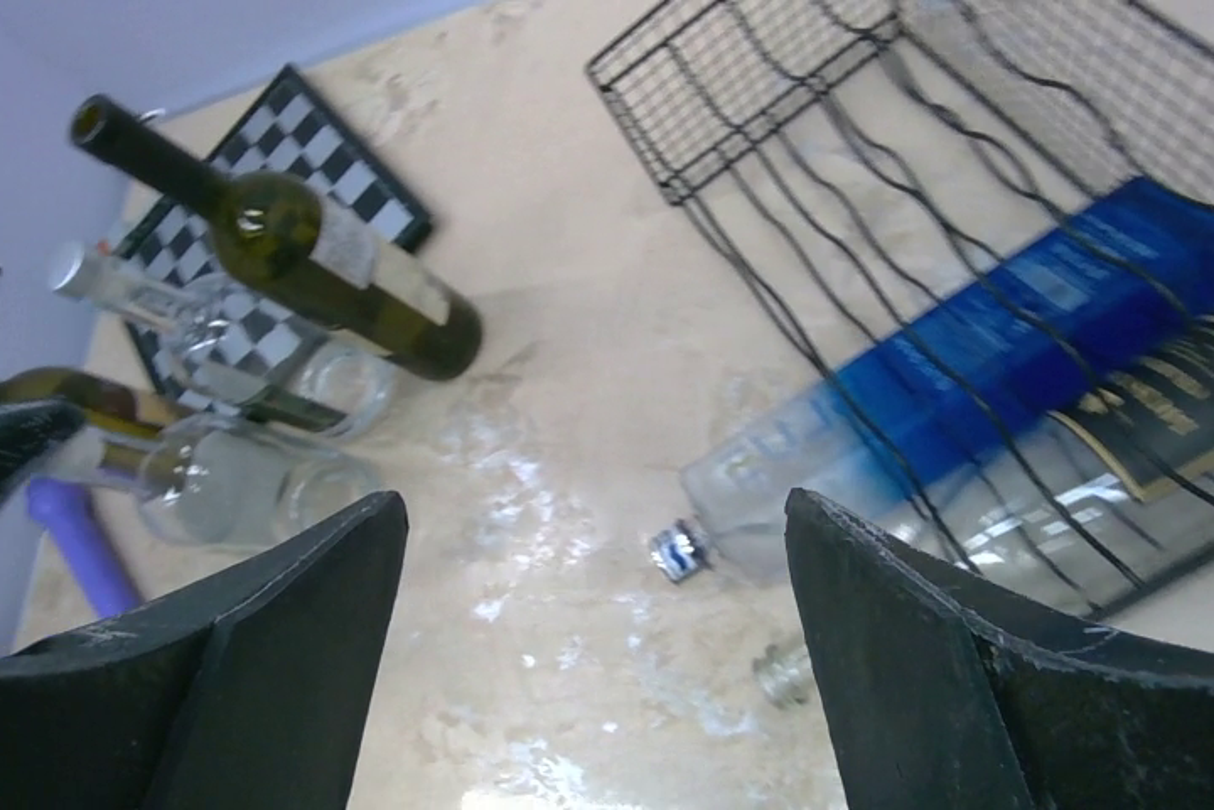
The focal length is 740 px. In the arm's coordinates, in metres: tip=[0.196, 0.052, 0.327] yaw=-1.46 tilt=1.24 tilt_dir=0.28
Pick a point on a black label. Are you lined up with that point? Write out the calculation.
Black label: pixel (1186, 405)
Spot straight below the gripper: (828, 652)
Error right in the image ≈ 0.170 m
Error up in the image ≈ 0.086 m
Image right, in the arm's axes = (cos(yaw), sin(yaw)) = (cos(-1.46), sin(-1.46)) = (0.111, -0.994)
Image up, in the arm's axes = (-sin(yaw), cos(yaw)) = (0.994, 0.111)
Move = error right × image right + error up × image up = 0.170 × (0.111, -0.994) + 0.086 × (0.994, 0.111) = (0.104, -0.159) m
New position = tip + move = (0.196, 0.052) + (0.104, -0.159) = (0.300, -0.107) m
Length of the move = √(0.104² + (-0.159)²) = 0.190 m
Lined up (within 0.02 m)? 0.190 ≥ 0.02, so no
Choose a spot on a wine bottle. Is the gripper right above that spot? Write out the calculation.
Wine bottle: pixel (297, 248)
Spot straight below the gripper: (828, 652)
Error right in the image ≈ -0.242 m
Error up in the image ≈ 0.214 m
Image right, in the arm's axes = (cos(yaw), sin(yaw)) = (cos(-1.46), sin(-1.46)) = (0.111, -0.994)
Image up, in the arm's axes = (-sin(yaw), cos(yaw)) = (0.994, 0.111)
Move = error right × image right + error up × image up = -0.242 × (0.111, -0.994) + 0.214 × (0.994, 0.111) = (0.186, 0.264) m
New position = tip + move = (0.196, 0.052) + (0.186, 0.264) = (0.382, 0.316) m
Length of the move = √(0.186² + 0.264²) = 0.323 m
Lined up (within 0.02 m)? 0.323 ≥ 0.02, so no
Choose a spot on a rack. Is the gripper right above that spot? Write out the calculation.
Rack: pixel (874, 135)
Spot straight below the gripper: (828, 652)
Error right in the image ≈ 0.071 m
Error up in the image ≈ 0.327 m
Image right, in the arm's axes = (cos(yaw), sin(yaw)) = (cos(-1.46), sin(-1.46)) = (0.111, -0.994)
Image up, in the arm's axes = (-sin(yaw), cos(yaw)) = (0.994, 0.111)
Move = error right × image right + error up × image up = 0.071 × (0.111, -0.994) + 0.327 × (0.994, 0.111) = (0.333, -0.034) m
New position = tip + move = (0.196, 0.052) + (0.333, -0.034) = (0.529, 0.018) m
Length of the move = √(0.333² + (-0.034)²) = 0.335 m
Lined up (within 0.02 m)? 0.335 ≥ 0.02, so no
